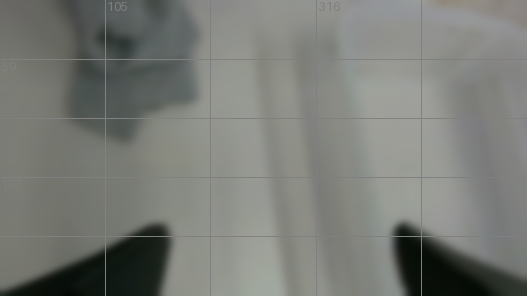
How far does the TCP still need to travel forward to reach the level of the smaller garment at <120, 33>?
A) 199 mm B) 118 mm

A)

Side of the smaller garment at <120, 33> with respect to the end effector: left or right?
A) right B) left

B)

